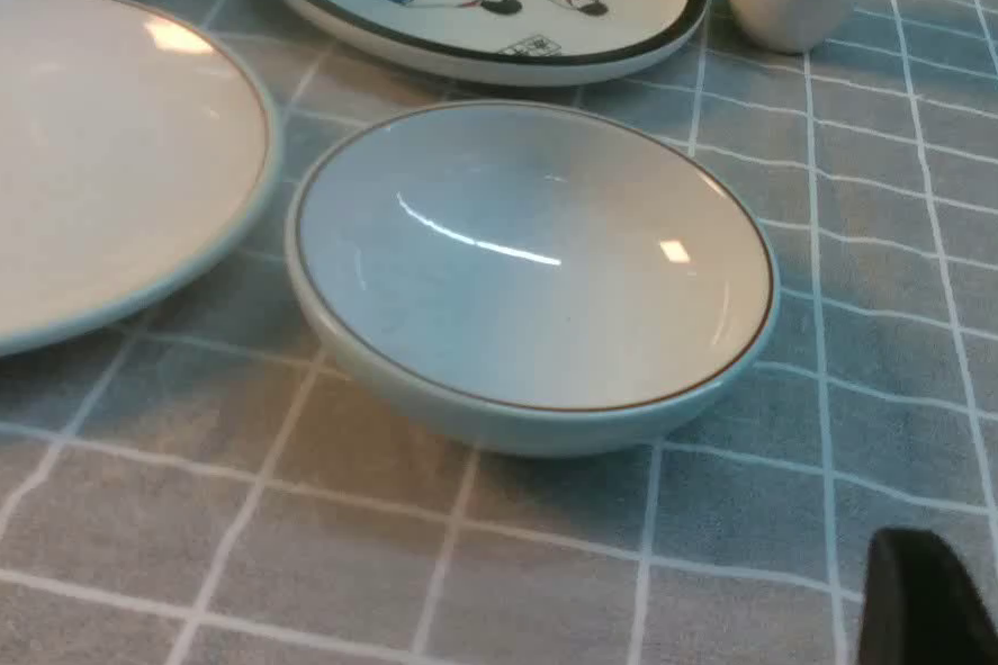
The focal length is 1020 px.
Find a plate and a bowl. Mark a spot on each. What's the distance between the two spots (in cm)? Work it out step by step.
Plate: pixel (50, 159), depth ≈ 30.5 cm
Bowl: pixel (535, 272), depth ≈ 31.5 cm
Difference across the image ≈ 14.7 cm
Depth difference = 31.5 − 30.5 = 1.0 cm
Total distance = √(difference across the image² + depth difference²) = √(14.7² + 1.0²) = 14.7 cm
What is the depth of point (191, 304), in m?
0.289
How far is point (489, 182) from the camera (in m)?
0.317
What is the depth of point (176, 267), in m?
0.270
